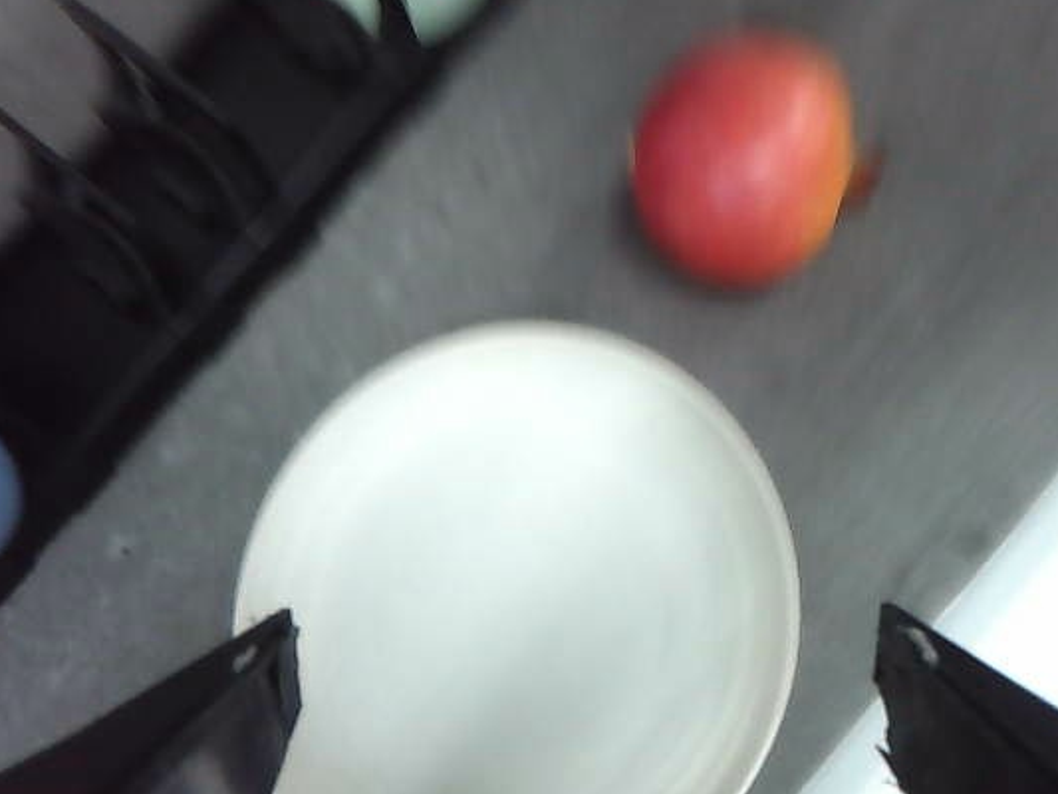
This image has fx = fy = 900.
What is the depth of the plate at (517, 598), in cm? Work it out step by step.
True size: about 20.2 cm
Opposite edges: (235, 608), (798, 608)
Apparent size = 798 - 235 = 563 px
Depth = focal length * true size / apparent size = 900 * 20.2 / 563 = 32.3 cm
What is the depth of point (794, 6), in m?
0.370
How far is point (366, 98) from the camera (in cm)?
38.7
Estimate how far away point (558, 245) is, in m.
0.366
